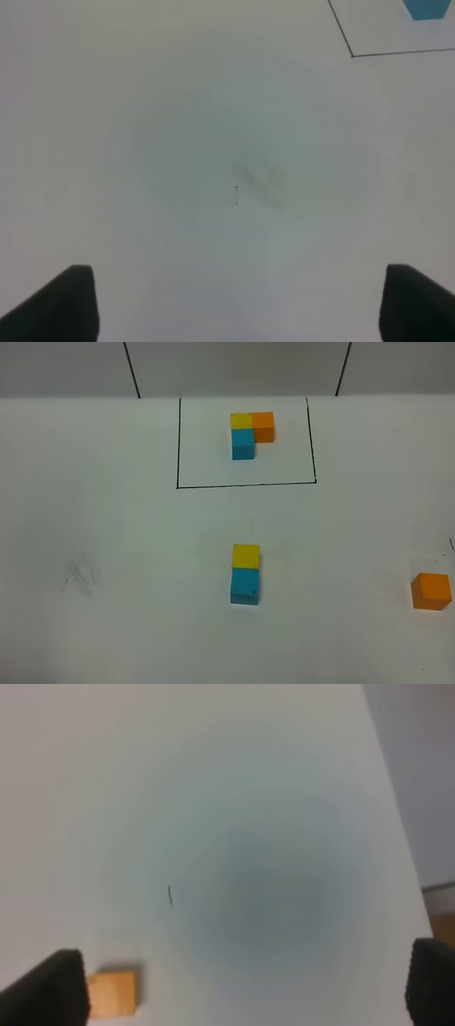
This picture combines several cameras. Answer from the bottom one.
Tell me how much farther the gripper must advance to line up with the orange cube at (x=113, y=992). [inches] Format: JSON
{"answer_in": 8.2}

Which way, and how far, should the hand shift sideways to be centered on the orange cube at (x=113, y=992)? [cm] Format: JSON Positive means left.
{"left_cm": 9.8}

